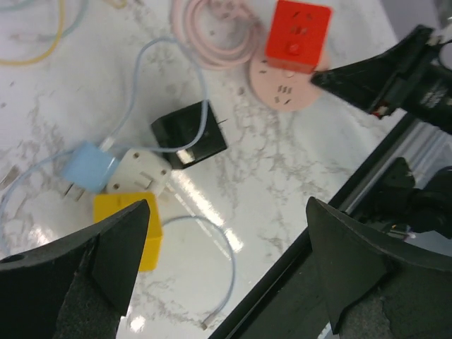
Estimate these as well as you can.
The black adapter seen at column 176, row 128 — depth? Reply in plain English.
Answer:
Looks like 283 mm.
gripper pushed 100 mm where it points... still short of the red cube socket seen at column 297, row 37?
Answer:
Yes
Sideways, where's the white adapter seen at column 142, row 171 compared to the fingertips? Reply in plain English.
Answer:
Close to 96 mm left.
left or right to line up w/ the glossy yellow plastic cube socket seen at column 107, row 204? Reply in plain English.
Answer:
Looks like left.
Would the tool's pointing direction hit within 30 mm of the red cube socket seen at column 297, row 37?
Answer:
No
